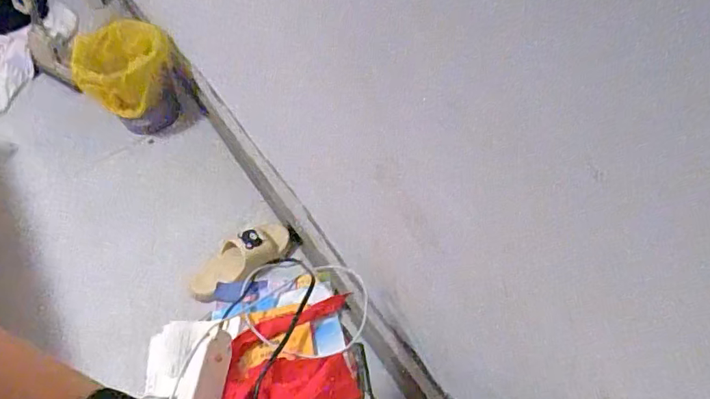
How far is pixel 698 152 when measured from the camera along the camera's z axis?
2.092ft

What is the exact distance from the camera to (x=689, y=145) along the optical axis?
24.88 inches

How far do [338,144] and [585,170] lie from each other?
0.406 m

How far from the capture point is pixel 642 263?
2.465ft

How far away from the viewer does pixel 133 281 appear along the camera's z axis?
1380 millimetres

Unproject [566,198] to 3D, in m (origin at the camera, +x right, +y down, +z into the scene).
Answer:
(0.300, -0.002, 0.733)

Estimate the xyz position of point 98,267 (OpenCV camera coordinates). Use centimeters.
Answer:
(-69.9, 18.6, 140.8)

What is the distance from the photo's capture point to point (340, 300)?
0.799 m

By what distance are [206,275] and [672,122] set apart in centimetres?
109.9

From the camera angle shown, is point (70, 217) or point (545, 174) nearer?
point (545, 174)

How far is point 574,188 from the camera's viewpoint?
71.8 centimetres

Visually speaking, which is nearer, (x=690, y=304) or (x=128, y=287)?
(x=690, y=304)

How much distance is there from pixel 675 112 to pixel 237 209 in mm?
1061

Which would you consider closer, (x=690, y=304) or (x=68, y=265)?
(x=690, y=304)

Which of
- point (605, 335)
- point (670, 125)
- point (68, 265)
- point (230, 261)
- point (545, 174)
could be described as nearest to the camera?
point (670, 125)

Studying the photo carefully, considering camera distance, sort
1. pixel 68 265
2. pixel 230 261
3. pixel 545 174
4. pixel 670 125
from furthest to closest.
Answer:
pixel 68 265, pixel 230 261, pixel 545 174, pixel 670 125

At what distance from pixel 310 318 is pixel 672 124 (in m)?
0.543

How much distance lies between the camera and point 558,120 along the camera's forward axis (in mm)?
635

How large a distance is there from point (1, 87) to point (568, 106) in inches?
82.30

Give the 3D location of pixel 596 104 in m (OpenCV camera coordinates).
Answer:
(0.279, -0.110, 0.600)

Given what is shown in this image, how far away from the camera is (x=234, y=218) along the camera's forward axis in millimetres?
1394

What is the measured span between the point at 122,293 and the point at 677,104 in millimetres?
1305

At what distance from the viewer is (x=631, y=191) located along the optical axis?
0.697 m
